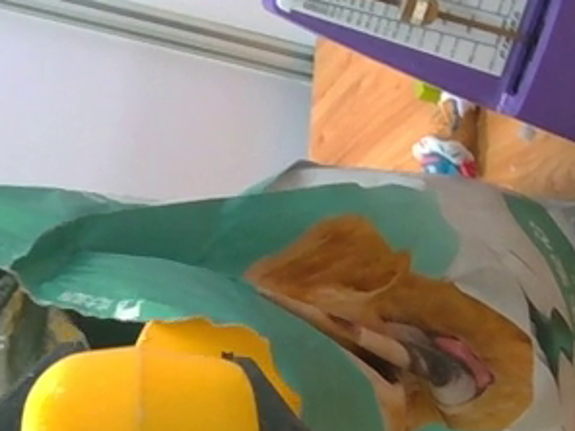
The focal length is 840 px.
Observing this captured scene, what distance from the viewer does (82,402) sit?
7.3cm

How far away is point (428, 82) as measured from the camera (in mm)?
463

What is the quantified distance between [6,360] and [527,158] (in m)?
0.392

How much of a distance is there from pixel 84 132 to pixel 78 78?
65mm

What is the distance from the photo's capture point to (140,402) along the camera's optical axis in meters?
0.074

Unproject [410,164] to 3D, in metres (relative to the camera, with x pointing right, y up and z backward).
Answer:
(0.097, 0.041, -0.697)

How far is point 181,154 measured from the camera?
944mm

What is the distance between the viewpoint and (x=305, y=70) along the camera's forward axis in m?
1.026

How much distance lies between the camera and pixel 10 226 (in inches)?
10.03

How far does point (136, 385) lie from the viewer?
75 millimetres

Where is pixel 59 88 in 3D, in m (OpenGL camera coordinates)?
(-0.255, 0.141, -0.913)

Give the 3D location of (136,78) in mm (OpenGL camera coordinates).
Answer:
(-174, 156, -952)

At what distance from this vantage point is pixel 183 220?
0.910 feet

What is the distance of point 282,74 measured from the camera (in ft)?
3.354

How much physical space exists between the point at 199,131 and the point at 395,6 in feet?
1.779
